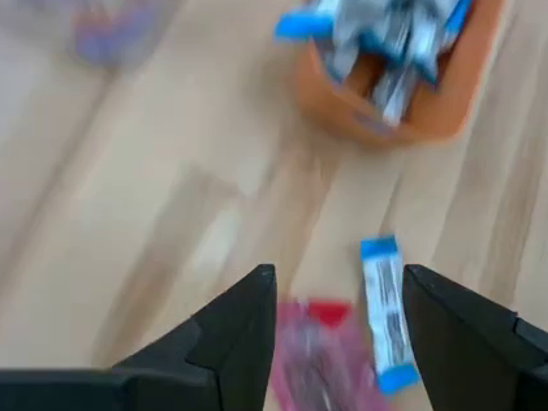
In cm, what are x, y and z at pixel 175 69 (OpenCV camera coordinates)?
(-5.7, -7.9, 25.0)

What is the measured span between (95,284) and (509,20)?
365 millimetres

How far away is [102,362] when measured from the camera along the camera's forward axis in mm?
221

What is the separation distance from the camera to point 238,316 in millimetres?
76

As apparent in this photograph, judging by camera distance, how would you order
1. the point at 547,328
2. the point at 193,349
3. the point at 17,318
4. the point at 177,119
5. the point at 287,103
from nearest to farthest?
the point at 193,349, the point at 17,318, the point at 177,119, the point at 287,103, the point at 547,328

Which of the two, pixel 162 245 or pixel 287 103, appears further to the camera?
pixel 287 103

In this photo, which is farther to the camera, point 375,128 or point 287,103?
point 287,103

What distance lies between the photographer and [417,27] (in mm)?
268

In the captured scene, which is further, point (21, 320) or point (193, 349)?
point (21, 320)

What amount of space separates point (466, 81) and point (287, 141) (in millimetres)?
116

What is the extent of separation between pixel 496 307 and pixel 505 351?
1.7 cm

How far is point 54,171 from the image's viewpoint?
0.225 m

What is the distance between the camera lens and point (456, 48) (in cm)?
27.4

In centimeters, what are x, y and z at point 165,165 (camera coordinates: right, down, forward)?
(-6.0, -2.2, 24.2)

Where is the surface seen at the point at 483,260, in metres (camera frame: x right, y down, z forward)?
(0.155, 0.041, 0.300)

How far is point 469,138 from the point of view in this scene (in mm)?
309

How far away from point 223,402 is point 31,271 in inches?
7.56

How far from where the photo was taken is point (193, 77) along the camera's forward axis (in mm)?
252

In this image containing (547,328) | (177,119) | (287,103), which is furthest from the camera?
(547,328)

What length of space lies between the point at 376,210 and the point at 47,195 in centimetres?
19.2

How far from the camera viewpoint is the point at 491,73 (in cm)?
32.4

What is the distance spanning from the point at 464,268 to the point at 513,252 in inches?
1.96

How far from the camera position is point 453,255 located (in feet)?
0.960
